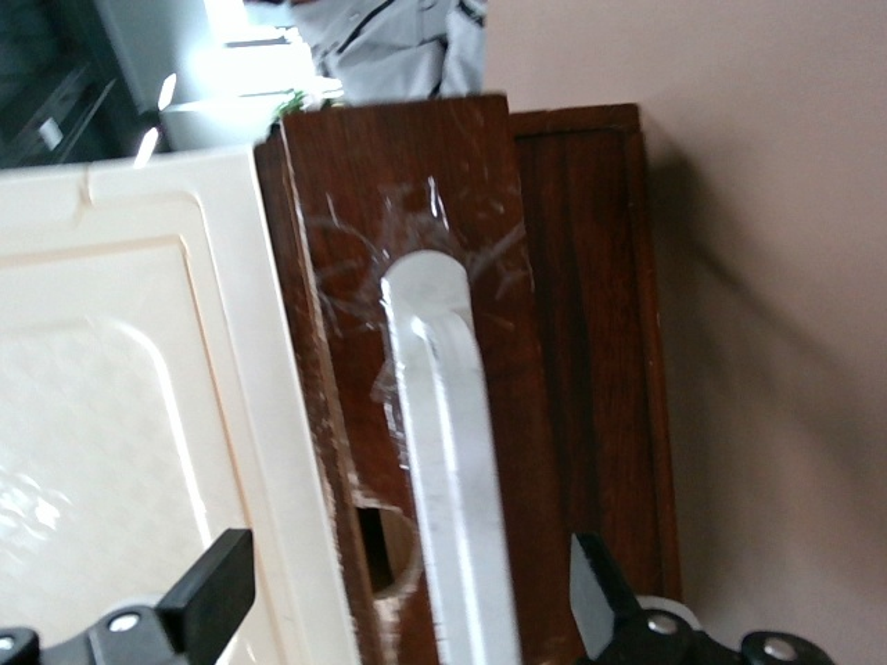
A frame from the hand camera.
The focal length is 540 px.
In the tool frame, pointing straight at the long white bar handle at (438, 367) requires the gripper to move up.
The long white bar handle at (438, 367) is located 5 cm from the end effector's fingertips.
